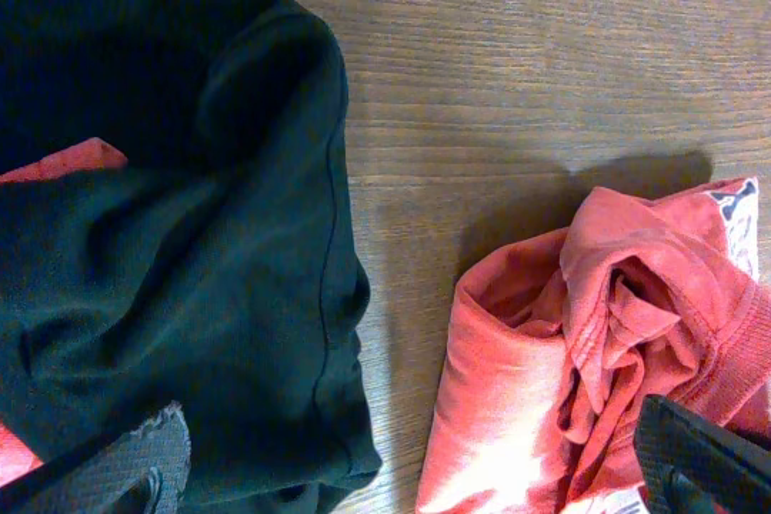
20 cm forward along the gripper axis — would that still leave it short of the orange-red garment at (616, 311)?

Nope

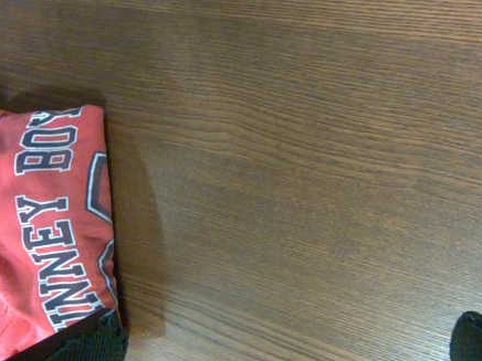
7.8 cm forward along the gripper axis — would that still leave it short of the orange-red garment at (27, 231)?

Yep

